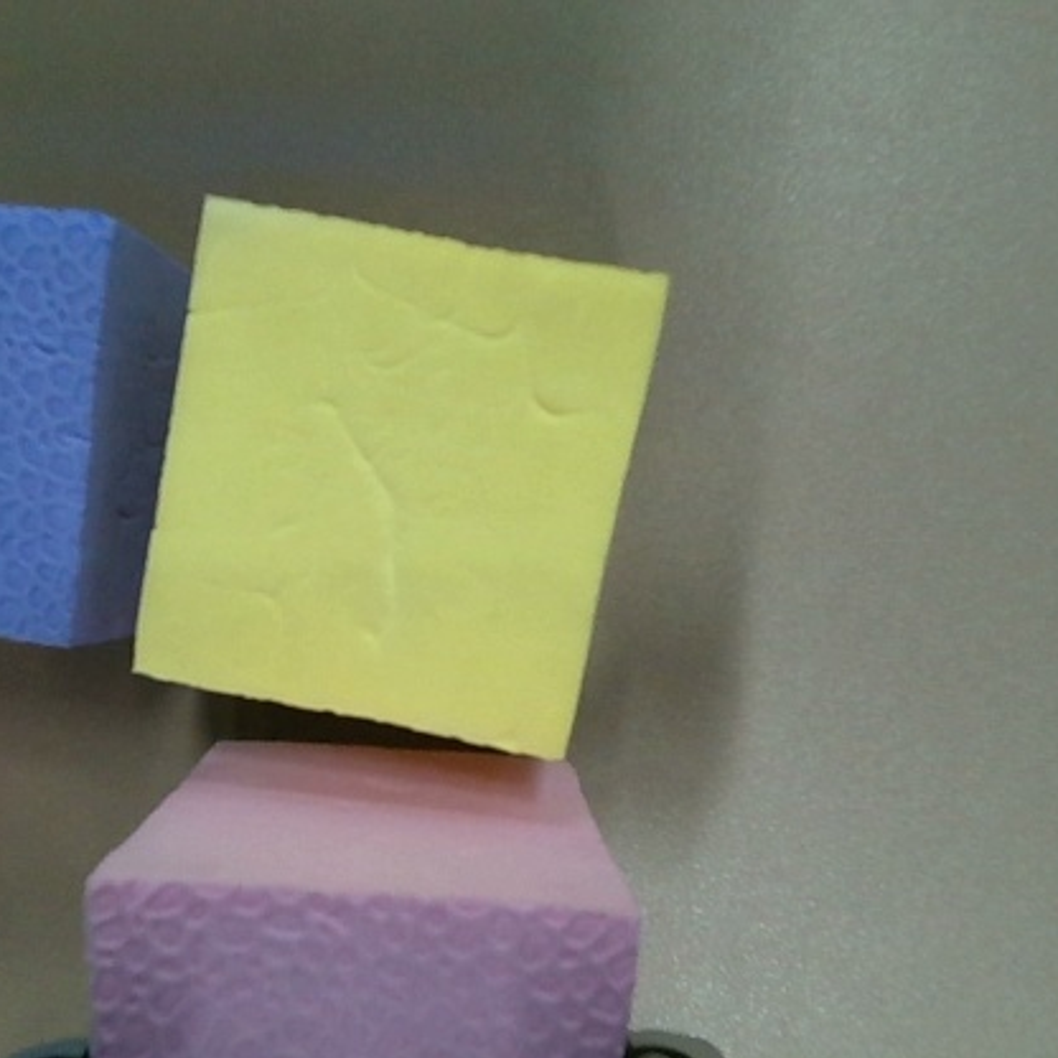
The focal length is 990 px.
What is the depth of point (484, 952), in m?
0.11
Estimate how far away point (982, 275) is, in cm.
16.9
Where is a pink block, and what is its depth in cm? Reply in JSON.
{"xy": [364, 954], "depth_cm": 10.6}
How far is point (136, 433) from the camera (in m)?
0.14
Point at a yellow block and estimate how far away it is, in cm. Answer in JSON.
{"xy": [410, 408], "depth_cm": 12.5}
